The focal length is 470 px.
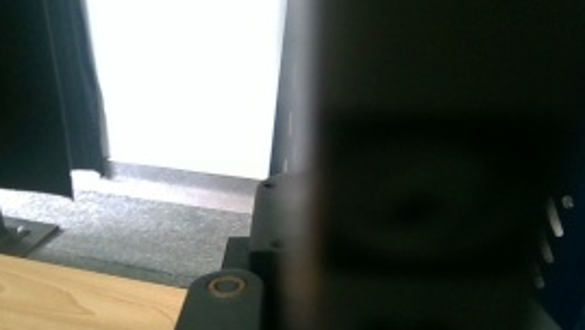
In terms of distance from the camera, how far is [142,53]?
1696mm

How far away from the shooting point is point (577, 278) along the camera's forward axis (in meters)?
0.270

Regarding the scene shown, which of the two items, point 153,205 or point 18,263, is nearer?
point 18,263

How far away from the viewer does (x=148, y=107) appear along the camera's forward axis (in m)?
1.778

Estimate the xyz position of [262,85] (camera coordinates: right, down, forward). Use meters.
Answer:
(-0.107, -0.275, 1.662)

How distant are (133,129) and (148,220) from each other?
1.342 ft

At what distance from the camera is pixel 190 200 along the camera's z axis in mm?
1756

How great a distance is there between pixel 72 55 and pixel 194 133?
0.493 metres

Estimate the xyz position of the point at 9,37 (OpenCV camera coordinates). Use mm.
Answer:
(-734, -330, 1227)

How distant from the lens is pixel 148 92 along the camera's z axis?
1753mm

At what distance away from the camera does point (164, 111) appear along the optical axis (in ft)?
5.816

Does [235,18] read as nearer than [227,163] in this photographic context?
Yes

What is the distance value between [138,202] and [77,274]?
1.384 m

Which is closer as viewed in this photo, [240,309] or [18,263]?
[240,309]

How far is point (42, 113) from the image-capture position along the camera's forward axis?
1317 millimetres

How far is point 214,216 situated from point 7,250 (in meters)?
0.645

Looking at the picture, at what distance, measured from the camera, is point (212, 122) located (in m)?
1.749
